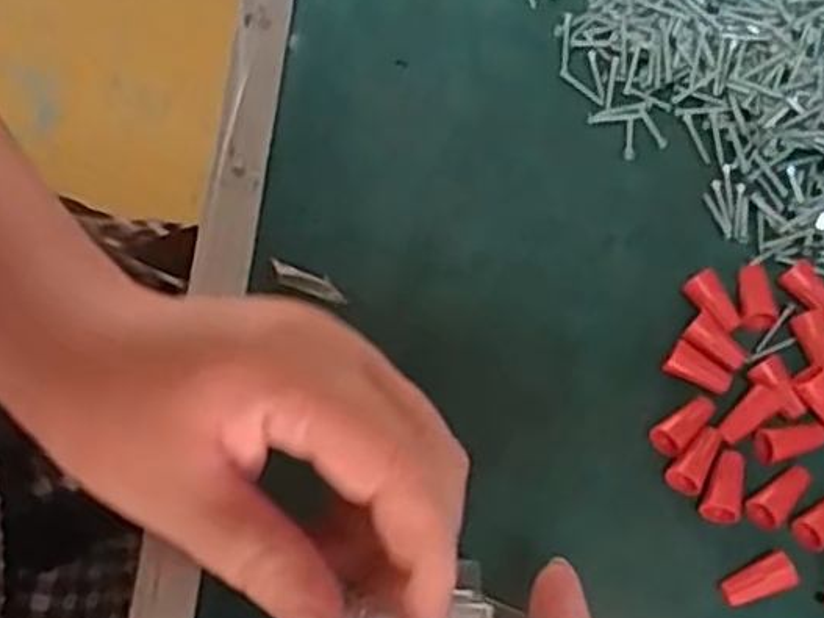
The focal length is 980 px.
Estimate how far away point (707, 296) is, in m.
0.338
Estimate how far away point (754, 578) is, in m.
0.307
